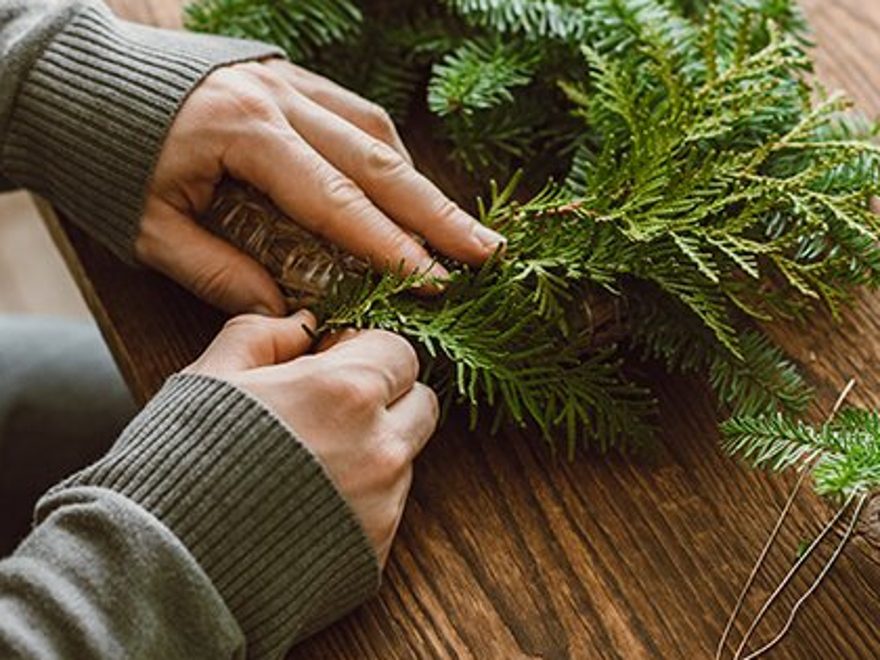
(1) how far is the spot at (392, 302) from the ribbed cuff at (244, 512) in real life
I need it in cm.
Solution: 11.9 cm
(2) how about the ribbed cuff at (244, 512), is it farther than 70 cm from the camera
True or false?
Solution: true
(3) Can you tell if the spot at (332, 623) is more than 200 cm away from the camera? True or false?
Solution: false
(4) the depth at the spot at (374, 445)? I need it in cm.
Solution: 91.5 cm
